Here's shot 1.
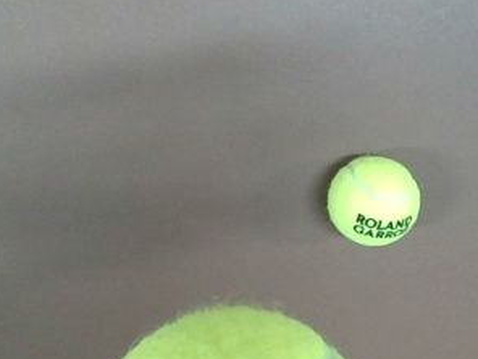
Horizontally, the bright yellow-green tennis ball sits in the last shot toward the right.
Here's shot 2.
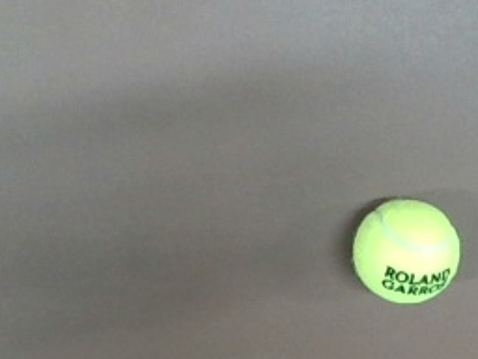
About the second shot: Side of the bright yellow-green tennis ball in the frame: right.
